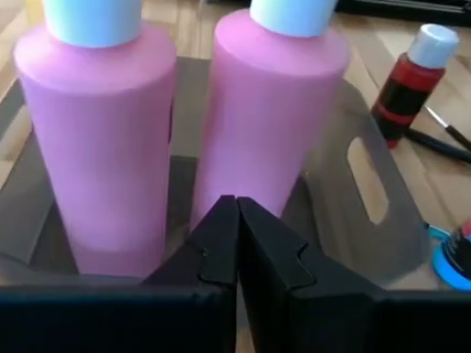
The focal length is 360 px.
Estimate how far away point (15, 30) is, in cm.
37.8
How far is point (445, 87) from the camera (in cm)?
38.7
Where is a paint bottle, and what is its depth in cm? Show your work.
Location: (417, 73)
Edges: (392, 70), (429, 94)
Apparent size = sqrt((429 - 392)**2 + (94 - 70)**2) = 44 px
True size ~ 3.2 cm
Distance from the camera = focal length * true size / apparent size = 360 * 3.2 / 44 = 26.2 cm
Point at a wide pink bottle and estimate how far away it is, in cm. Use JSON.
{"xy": [96, 59], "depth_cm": 10.3}
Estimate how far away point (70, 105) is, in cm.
10.3
